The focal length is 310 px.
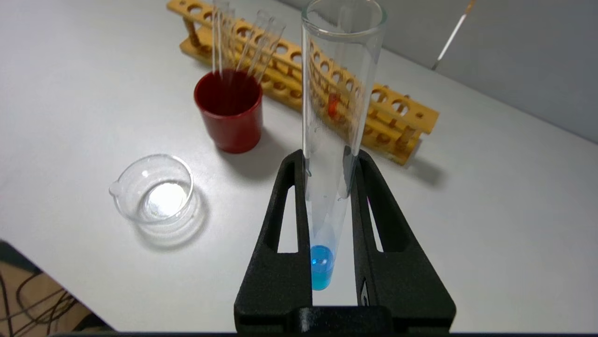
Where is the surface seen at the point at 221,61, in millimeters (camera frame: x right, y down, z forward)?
(-96, -132, 364)

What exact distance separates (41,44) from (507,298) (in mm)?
778

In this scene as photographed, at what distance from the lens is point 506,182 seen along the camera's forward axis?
0.43 metres

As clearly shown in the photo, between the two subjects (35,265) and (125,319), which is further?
(35,265)

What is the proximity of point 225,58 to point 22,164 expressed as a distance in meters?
0.30

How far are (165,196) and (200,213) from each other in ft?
0.17

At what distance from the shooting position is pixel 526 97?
0.48 m

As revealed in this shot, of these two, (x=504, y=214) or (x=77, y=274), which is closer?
(x=77, y=274)

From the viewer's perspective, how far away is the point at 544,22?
400mm

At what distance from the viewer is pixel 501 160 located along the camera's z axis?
45.4 centimetres

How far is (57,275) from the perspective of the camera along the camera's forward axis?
0.33 m

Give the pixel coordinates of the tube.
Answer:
(321, 266)

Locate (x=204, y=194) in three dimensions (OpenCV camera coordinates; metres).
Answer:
(-0.125, 0.030, 0.393)

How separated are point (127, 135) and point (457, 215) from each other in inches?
18.42

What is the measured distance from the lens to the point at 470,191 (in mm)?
424

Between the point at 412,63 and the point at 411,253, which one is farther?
the point at 412,63

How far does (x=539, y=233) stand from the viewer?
401 mm

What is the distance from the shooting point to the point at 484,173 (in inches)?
17.34
